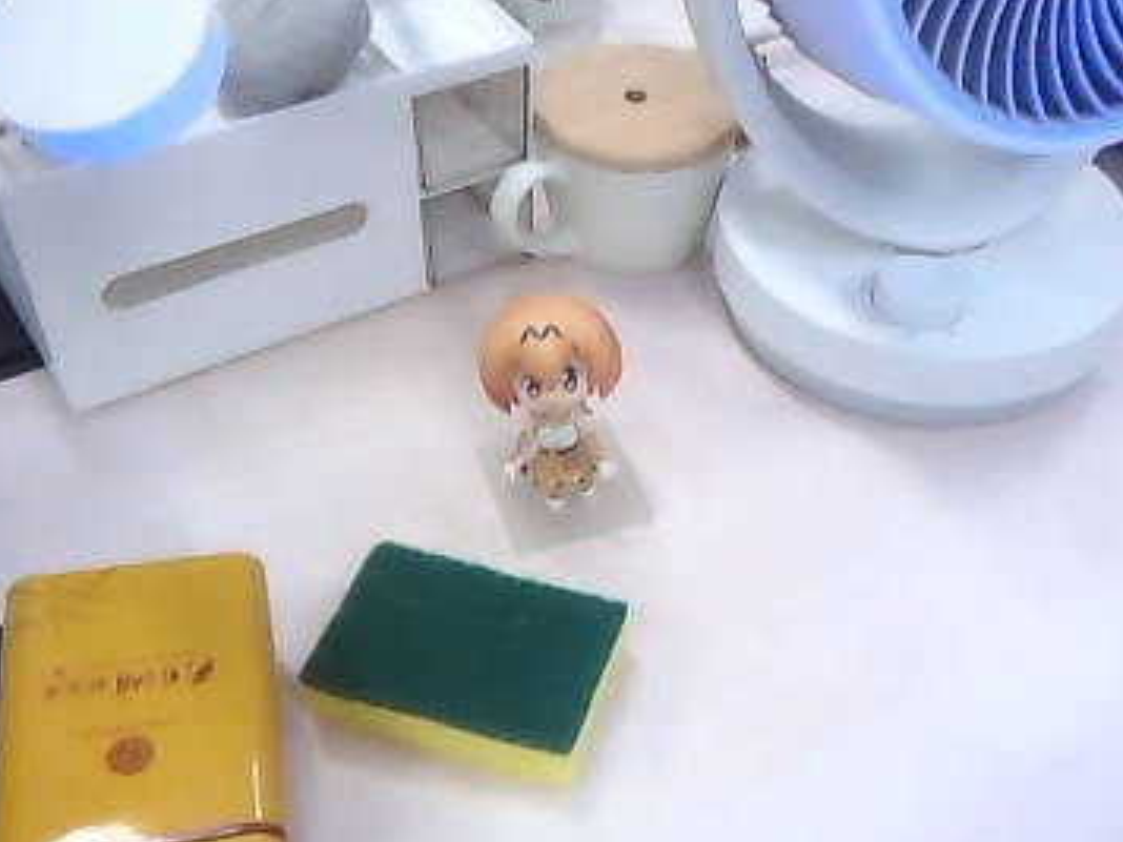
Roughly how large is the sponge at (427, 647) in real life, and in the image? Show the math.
Physical size ~ 10.6 cm
Edges: (331, 618), (602, 701)
Size in the image = sqrt((602 - 331)**2 + (701 - 618)**2) = 283 px
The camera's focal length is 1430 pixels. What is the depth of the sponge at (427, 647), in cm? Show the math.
Distance = focal length * physical size / size in the image = 1430 * 10.6 / 283 = 53.6 cm
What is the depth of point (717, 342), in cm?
69.9
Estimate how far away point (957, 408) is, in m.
0.65
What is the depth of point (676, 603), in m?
0.58
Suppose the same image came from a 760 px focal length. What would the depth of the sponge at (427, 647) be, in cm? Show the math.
Distance = focal length * physical size / size in the image = 760 * 10.6 / 283 = 28.5 cm
